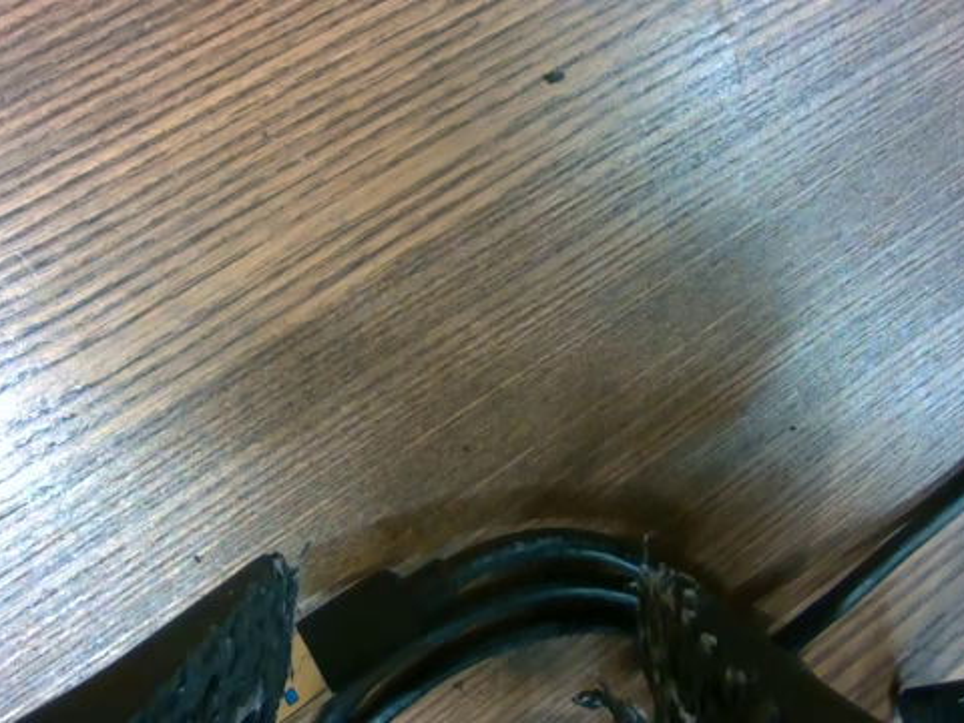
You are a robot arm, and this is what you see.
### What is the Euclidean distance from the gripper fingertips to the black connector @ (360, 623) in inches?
1.7 inches

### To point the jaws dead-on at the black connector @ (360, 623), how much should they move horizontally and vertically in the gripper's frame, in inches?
left 0.9 inches / down 1.2 inches

